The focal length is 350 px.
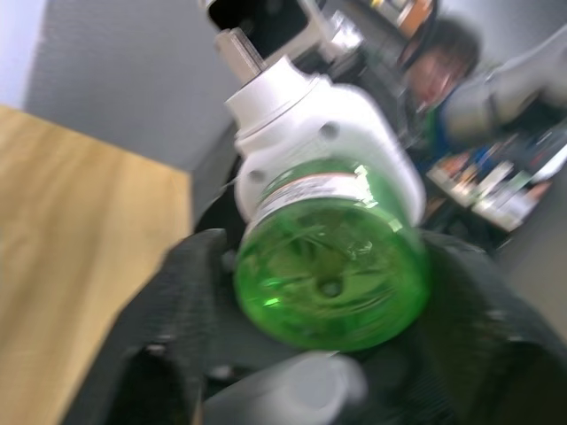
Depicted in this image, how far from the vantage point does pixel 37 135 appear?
47.1 centimetres

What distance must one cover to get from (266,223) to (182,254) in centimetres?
2.0

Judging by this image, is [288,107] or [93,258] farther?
[93,258]

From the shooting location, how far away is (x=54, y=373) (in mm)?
260

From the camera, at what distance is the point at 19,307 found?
0.285 metres

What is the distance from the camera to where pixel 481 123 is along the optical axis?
0.287 metres

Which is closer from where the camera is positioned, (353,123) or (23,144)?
(353,123)

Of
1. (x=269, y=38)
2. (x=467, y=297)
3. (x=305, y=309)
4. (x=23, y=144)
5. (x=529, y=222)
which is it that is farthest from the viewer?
(x=23, y=144)

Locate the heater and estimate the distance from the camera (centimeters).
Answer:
[310,115], 10.4 centimeters

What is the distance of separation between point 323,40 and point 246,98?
98 millimetres

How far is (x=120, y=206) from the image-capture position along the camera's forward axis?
0.449m

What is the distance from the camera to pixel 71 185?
431mm

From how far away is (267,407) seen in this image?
38.7 centimetres

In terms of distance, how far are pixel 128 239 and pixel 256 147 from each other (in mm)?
349

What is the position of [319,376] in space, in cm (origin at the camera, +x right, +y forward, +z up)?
(4.2, 38.3, -18.3)

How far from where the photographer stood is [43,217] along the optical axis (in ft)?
1.216

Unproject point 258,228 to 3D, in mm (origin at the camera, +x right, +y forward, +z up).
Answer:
(-5, 82, -5)
